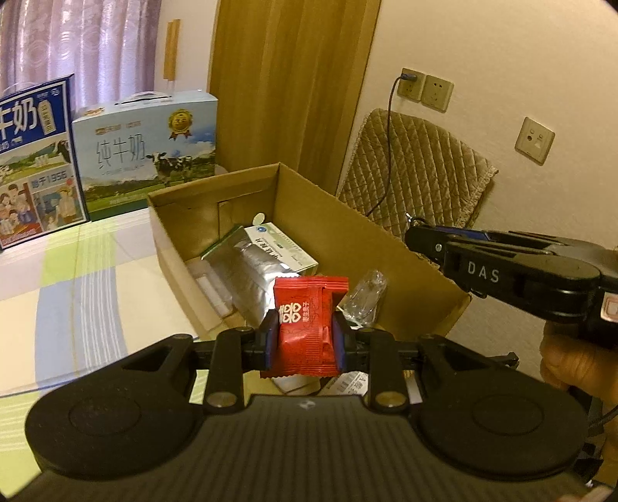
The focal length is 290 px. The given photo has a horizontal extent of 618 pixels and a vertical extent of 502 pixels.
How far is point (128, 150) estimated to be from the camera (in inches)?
16.14

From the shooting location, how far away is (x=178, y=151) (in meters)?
0.47

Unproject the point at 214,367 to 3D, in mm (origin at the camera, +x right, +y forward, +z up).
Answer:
(-26, 74, -34)

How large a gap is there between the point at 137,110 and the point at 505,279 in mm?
522

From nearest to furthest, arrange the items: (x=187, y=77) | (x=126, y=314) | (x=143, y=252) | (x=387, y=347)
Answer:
(x=387, y=347) → (x=126, y=314) → (x=143, y=252) → (x=187, y=77)

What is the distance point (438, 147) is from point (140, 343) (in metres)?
0.73

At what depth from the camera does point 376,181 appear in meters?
0.81

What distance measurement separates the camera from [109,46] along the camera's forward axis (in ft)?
2.62

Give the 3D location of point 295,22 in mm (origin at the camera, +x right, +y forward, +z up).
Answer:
(-29, 557, 557)

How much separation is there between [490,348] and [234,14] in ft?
3.68

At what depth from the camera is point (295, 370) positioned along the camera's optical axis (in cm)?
13.6

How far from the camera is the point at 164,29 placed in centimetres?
78.8

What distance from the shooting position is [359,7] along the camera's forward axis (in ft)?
2.01

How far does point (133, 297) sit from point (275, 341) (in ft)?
1.03

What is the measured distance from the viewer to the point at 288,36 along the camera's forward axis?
0.57 meters

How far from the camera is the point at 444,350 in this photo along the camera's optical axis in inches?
3.29

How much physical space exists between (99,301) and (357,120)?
2.879 feet

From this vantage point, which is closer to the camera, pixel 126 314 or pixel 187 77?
pixel 126 314

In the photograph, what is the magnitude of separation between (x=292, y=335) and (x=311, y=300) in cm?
2.2

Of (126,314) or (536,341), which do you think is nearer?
(126,314)

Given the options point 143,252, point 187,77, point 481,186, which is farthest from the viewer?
point 187,77

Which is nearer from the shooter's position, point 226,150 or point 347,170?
point 226,150

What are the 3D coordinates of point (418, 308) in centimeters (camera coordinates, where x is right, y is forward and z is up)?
(13.1, 31.8, -7.2)
